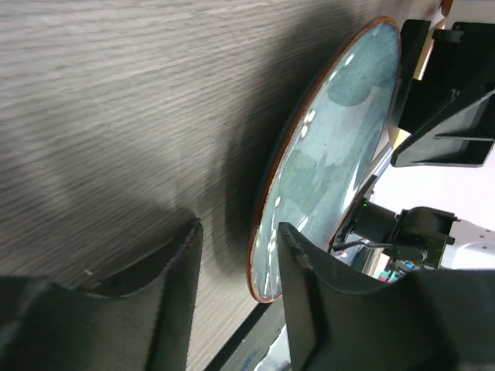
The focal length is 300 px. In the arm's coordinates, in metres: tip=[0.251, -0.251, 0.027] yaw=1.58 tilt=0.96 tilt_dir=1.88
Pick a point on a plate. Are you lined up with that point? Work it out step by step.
Plate: pixel (327, 144)
Going straight down, the gripper lands at: (213, 210)
Error right in the picture ≈ 0.101 m
Error up in the picture ≈ 0.000 m
Picture right, in the arm's axes = (cos(yaw), sin(yaw)) = (cos(1.58), sin(1.58)) = (-0.009, 1.000)
Picture up, in the arm's axes = (-sin(yaw), cos(yaw)) = (-1.000, -0.009)
Move = error right × picture right + error up × picture up = 0.101 × (-0.009, 1.000) + 0.000 × (-1.000, -0.009) = (-0.001, 0.101) m
Goal = tip + move = (0.251, -0.251) + (-0.001, 0.101) = (0.250, -0.150) m
Length of the move = √((-0.001)² + 0.101²) = 0.101 m
Lined up (within 0.02 m)? 0.101 ≥ 0.02, so no
